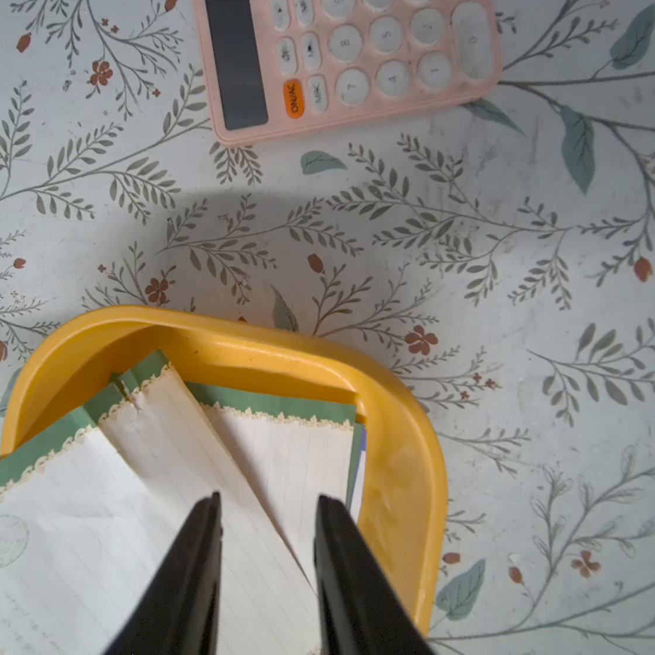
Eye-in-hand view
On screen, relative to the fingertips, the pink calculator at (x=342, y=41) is higher.
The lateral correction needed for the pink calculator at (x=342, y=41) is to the right.
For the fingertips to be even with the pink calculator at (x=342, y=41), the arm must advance 6.1 in.
